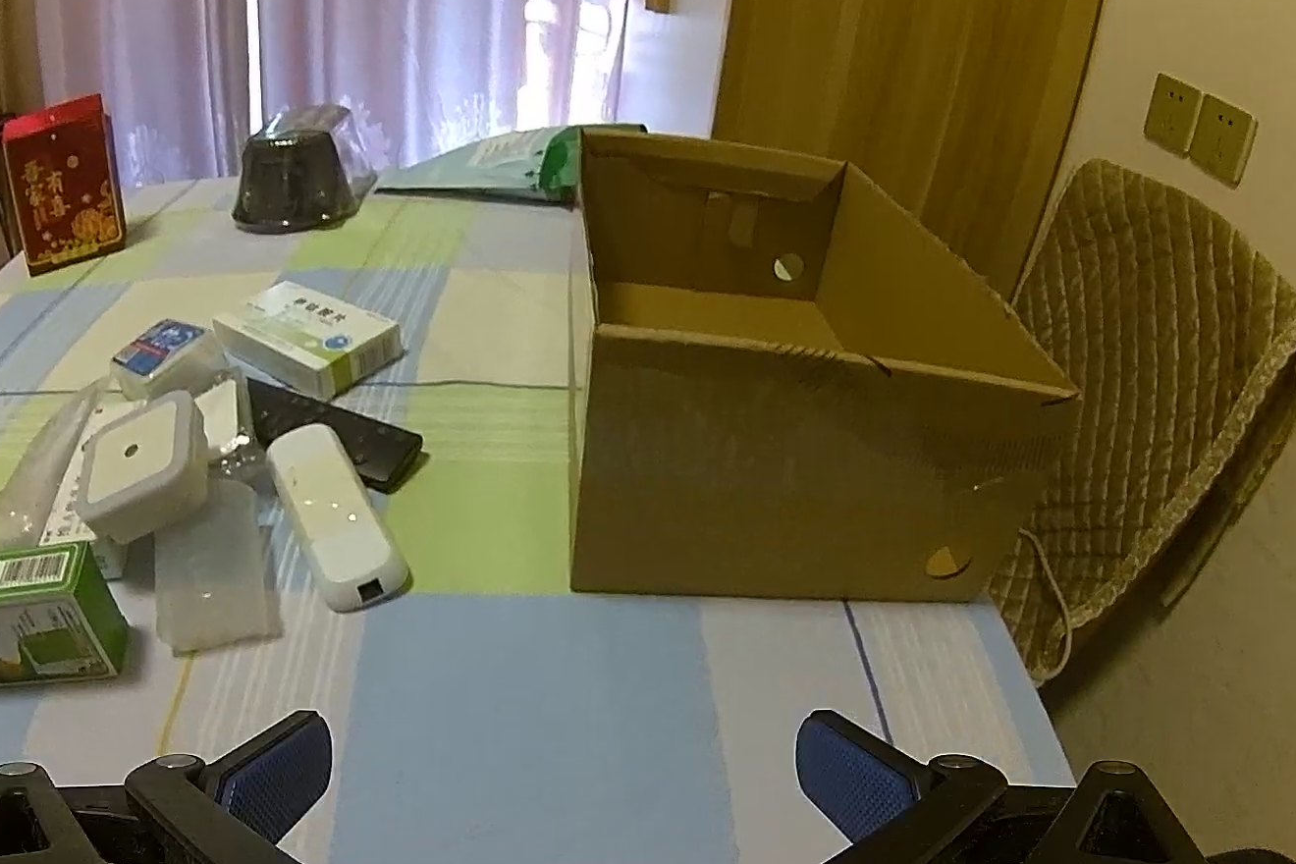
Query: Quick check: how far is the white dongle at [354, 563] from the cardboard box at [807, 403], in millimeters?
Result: 197 mm
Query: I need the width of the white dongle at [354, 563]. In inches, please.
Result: 1.4 in
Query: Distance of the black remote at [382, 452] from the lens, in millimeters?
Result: 373 mm
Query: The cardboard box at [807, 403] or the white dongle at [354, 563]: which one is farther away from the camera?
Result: the white dongle
